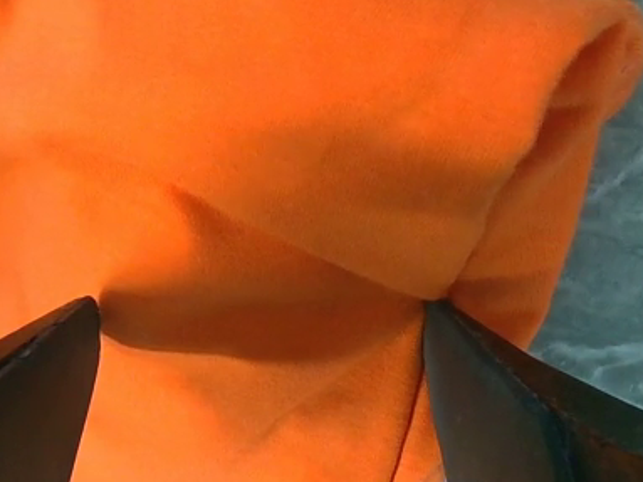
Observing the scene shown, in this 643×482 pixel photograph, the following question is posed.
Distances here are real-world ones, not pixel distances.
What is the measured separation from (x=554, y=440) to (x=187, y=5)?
9.2 cm

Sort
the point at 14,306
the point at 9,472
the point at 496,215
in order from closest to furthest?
the point at 9,472, the point at 496,215, the point at 14,306

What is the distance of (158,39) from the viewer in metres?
0.120

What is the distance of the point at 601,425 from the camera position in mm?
79

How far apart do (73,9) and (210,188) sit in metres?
0.044

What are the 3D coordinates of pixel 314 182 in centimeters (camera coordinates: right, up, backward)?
(-0.1, 1.1, -11.8)

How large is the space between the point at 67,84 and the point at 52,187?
0.087ft

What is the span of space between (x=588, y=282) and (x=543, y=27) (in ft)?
0.193

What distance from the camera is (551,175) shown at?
115mm

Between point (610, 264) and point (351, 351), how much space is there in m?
0.054

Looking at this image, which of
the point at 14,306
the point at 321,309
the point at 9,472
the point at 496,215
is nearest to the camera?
the point at 9,472

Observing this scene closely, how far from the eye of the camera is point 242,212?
12.6 cm

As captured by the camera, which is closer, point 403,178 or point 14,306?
point 403,178

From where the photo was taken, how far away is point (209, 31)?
117 mm

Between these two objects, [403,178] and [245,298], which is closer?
[403,178]

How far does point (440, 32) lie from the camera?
10.5cm

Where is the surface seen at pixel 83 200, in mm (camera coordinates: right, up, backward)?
(-52, 9, -141)

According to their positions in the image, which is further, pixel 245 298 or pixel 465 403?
pixel 245 298

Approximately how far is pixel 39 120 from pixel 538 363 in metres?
0.105

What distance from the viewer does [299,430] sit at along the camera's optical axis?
0.153 m

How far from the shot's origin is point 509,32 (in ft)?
0.331

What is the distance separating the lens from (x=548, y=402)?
3.47 inches

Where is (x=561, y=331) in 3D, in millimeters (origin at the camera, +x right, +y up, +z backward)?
(51, -19, -144)
